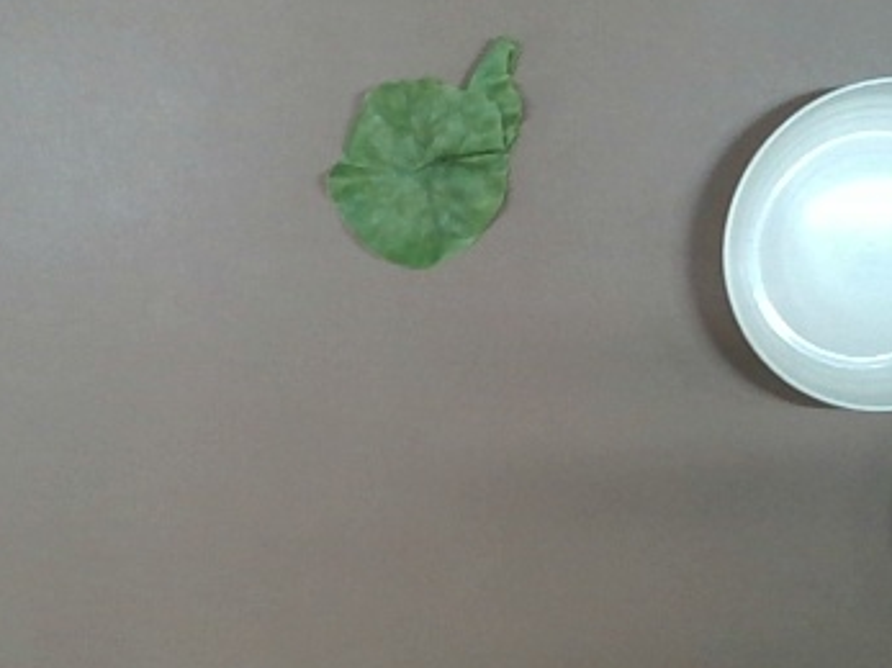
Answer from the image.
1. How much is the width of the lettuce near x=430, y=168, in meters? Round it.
I'd say 0.12 meters.
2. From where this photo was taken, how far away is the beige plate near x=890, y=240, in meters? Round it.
0.60 meters or so.
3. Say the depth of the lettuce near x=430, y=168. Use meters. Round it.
0.61 meters from the camera.
